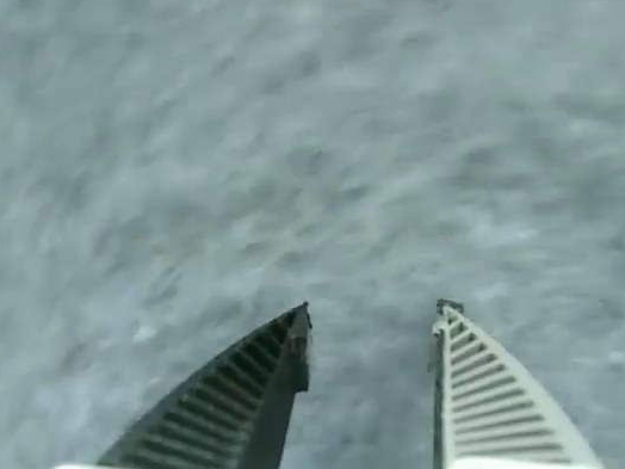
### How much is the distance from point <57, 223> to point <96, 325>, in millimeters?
About 32 mm apart.

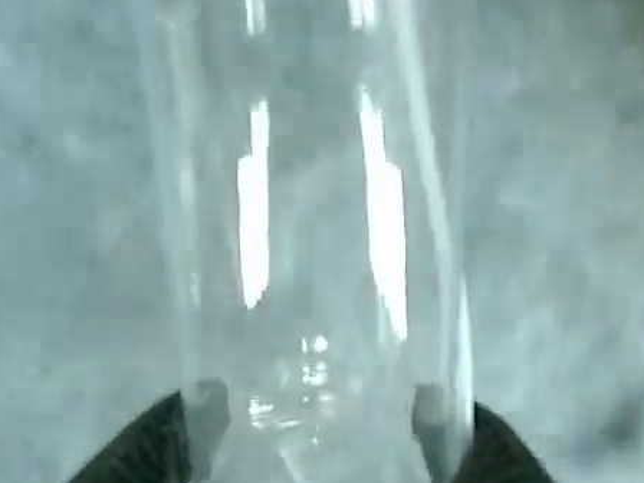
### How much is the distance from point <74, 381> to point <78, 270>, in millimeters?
About 26 mm apart.

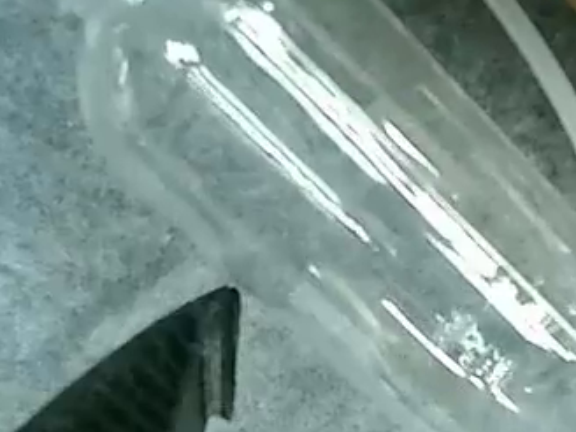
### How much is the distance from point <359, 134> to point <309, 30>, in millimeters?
About 18 mm apart.

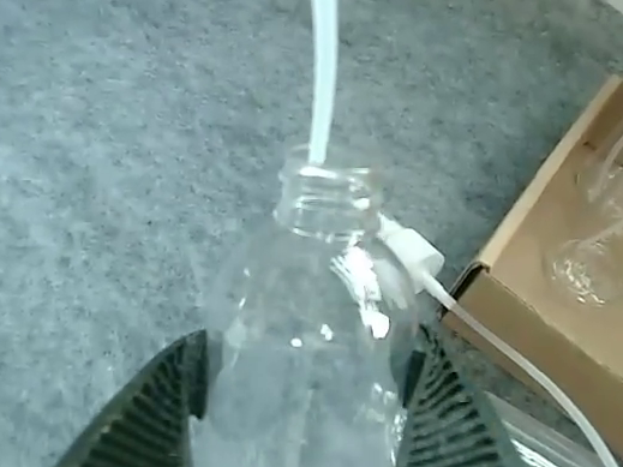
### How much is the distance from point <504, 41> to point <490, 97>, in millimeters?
About 58 mm apart.

